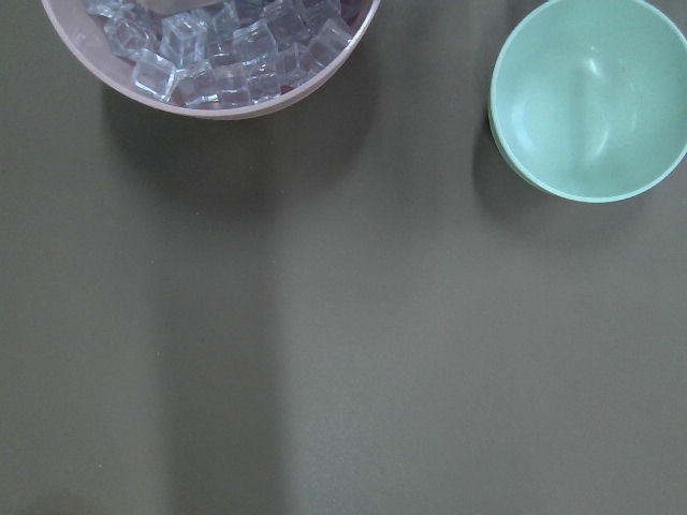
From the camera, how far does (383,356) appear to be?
0.37m

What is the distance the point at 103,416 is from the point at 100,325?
2.68 inches

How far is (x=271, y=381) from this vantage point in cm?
36.9

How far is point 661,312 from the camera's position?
0.37 m

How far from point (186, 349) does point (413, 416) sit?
0.18 meters

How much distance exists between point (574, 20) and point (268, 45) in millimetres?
203

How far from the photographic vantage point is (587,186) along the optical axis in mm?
337

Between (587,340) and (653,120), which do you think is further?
(587,340)

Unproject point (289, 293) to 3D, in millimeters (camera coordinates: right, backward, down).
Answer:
(-41, -368, 28)

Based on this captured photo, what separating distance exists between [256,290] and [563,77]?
0.27m

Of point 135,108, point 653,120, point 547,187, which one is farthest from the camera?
point 135,108

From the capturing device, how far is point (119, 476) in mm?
370

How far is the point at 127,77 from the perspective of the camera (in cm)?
30.1

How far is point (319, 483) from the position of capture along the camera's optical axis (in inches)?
14.59

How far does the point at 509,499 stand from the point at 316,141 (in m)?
0.30

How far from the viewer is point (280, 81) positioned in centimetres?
30.9

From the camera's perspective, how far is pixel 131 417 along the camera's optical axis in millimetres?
369

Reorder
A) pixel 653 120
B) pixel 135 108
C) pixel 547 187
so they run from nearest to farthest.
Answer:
1. pixel 547 187
2. pixel 653 120
3. pixel 135 108

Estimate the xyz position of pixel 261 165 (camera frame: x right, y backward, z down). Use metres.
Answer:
(-0.061, -0.366, -0.066)

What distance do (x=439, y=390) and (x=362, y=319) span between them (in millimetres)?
78

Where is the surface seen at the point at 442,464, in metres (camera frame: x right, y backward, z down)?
(0.073, -0.371, 0.156)

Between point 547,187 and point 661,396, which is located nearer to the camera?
point 547,187

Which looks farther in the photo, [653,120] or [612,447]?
[612,447]
